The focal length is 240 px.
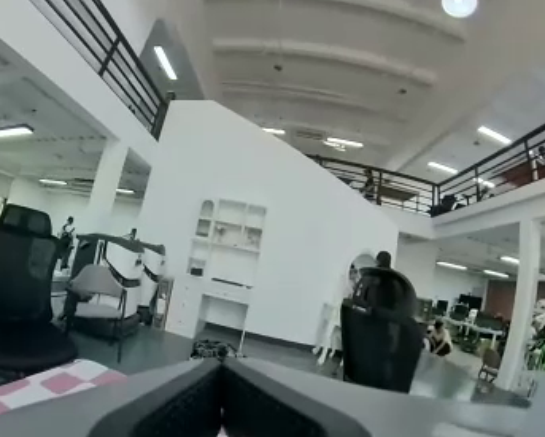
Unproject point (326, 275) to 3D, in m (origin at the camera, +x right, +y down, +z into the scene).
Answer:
(0.779, 0.795, 3.362)

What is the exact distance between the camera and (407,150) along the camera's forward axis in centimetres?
720.0

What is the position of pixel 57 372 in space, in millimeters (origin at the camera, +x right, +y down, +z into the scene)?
(-456, 336, 325)

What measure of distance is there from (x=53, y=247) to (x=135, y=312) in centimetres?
153.0

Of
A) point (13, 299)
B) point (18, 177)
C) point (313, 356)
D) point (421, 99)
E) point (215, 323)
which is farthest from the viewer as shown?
point (421, 99)

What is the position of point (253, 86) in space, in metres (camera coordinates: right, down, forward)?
(-0.442, -3.895, 6.706)

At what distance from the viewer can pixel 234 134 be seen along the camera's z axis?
3.693 meters

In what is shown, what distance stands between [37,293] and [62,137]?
11.606 feet

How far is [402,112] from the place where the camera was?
6.383 meters

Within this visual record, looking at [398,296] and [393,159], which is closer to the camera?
[398,296]

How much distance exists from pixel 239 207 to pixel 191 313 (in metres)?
1.616

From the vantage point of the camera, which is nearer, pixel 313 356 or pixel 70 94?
pixel 70 94

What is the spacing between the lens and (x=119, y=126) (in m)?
2.640

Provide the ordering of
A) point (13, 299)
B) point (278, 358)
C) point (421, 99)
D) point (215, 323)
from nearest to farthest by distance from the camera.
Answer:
1. point (13, 299)
2. point (278, 358)
3. point (215, 323)
4. point (421, 99)

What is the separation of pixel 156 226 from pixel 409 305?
337.4 cm

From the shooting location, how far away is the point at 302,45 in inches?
203.42

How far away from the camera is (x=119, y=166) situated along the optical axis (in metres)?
2.774

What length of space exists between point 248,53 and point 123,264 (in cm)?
593.5

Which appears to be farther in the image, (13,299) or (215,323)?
(215,323)

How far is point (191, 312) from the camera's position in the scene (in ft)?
8.704

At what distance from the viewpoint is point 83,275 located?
1.667 meters

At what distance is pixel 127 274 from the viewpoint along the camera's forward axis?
6.872ft

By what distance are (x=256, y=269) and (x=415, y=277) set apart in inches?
182.92
